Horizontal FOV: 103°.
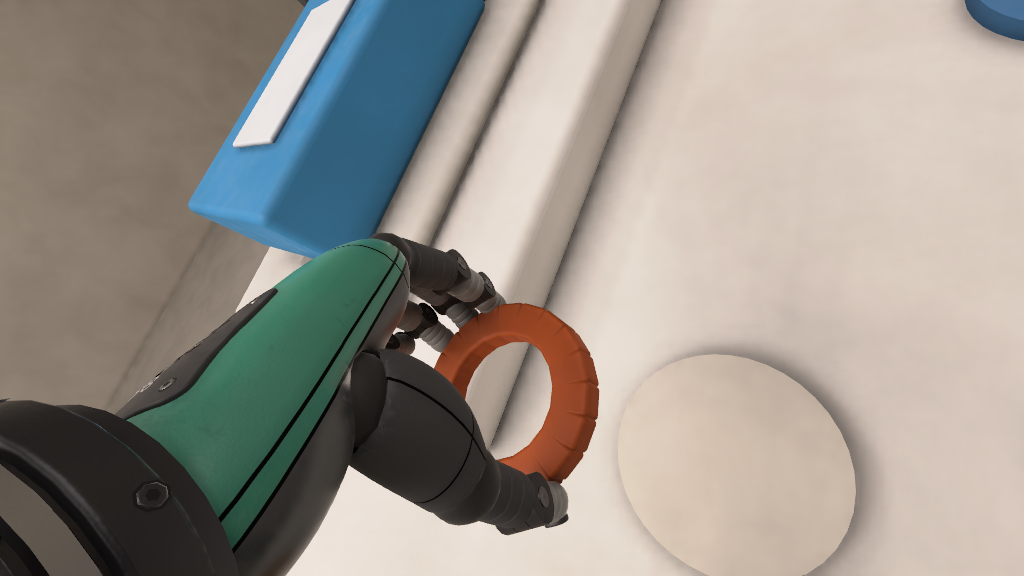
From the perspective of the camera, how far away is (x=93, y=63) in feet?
10.31

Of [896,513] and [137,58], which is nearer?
[896,513]

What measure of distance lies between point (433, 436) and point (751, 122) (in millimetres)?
481

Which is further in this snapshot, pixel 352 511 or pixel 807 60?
pixel 352 511

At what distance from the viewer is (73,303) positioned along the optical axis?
3283mm

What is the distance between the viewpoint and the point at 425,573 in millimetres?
442

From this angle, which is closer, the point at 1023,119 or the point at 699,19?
the point at 1023,119

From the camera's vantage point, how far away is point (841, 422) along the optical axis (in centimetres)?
30.5

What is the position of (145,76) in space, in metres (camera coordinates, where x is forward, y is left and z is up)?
(3.372, 2.995, 1.728)

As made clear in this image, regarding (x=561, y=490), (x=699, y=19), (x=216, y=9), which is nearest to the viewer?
(x=561, y=490)

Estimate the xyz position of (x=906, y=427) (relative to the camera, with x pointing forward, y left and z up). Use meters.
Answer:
(0.285, -0.273, -0.096)

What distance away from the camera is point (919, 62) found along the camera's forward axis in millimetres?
369

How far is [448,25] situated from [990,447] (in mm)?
671

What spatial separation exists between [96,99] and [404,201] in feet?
14.04

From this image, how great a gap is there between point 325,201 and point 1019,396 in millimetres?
603

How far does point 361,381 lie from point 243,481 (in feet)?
0.10

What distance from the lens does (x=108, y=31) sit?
3.17 meters

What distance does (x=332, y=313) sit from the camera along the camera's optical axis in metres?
0.10

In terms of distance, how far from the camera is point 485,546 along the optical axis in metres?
0.42

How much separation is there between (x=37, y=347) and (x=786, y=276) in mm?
4828

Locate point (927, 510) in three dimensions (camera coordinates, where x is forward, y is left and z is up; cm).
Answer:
(26.6, -26.7, -14.3)

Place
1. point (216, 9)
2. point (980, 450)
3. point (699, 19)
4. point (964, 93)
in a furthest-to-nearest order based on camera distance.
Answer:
point (216, 9) → point (699, 19) → point (964, 93) → point (980, 450)

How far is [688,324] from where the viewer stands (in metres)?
0.39
